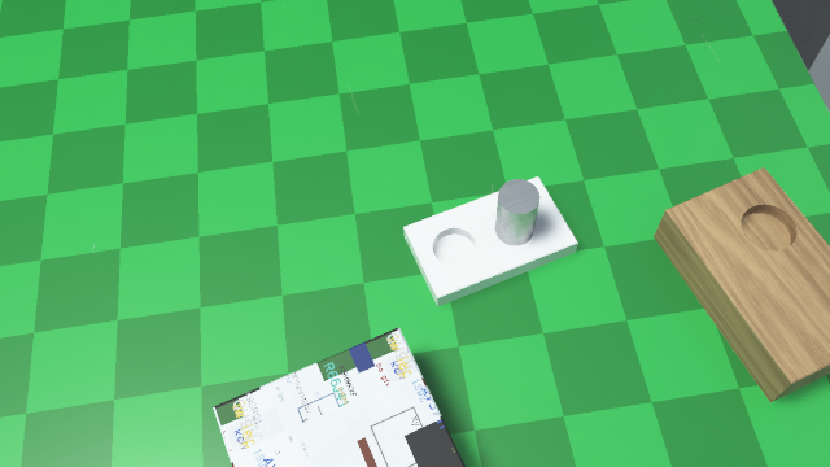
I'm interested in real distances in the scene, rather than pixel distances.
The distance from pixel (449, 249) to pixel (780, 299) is 13 cm.
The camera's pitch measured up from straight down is 30 deg.
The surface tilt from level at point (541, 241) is 0 deg.
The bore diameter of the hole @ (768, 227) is 2 cm.
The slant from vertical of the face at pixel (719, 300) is 0 deg.
